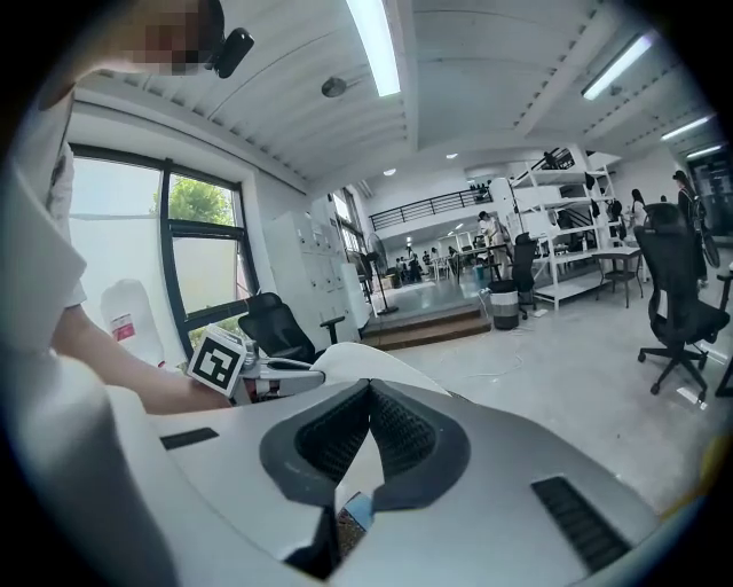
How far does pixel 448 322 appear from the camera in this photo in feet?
7.513

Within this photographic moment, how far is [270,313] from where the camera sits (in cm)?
136.4

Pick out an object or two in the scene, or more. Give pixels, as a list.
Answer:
- white fabric (364, 458)
- small blue tag (357, 508)

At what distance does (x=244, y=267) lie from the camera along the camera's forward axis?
5.681ft

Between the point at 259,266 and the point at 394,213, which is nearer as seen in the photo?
the point at 259,266

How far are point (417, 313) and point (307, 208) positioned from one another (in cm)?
257.5

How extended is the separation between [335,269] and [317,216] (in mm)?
1472

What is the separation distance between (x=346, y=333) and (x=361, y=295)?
84.2 cm

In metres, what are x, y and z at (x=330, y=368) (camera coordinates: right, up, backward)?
(-0.067, -0.127, -0.272)

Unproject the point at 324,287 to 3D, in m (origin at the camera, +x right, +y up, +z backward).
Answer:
(-0.511, 0.060, -1.899)

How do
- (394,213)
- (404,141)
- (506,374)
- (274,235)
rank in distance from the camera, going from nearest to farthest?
1. (506,374)
2. (274,235)
3. (404,141)
4. (394,213)

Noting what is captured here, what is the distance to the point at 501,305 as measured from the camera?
1.780 m

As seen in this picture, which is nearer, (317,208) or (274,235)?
(274,235)

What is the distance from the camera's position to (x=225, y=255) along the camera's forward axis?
1.559 meters

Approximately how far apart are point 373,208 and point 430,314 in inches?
140.14

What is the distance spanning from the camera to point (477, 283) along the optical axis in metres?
3.437

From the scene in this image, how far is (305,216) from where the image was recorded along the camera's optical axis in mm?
1796

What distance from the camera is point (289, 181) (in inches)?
84.78
